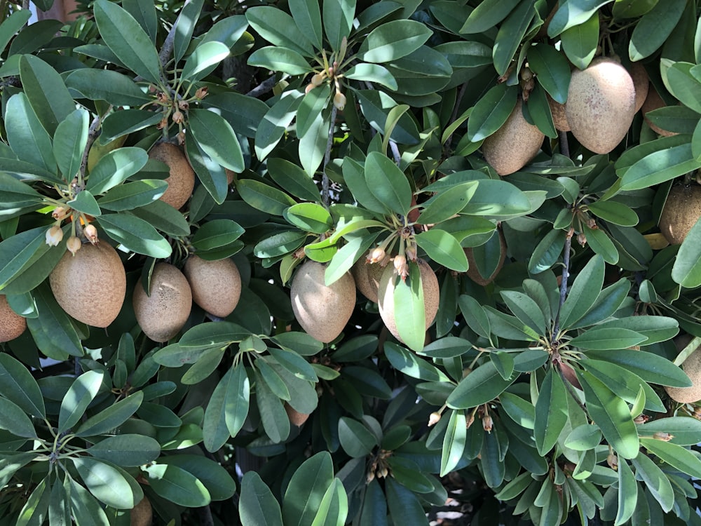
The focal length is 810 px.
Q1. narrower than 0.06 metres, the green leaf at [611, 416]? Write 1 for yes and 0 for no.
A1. 1

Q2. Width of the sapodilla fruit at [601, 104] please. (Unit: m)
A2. 0.056

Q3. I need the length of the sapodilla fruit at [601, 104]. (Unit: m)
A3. 0.078

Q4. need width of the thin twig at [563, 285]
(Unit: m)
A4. 0.005

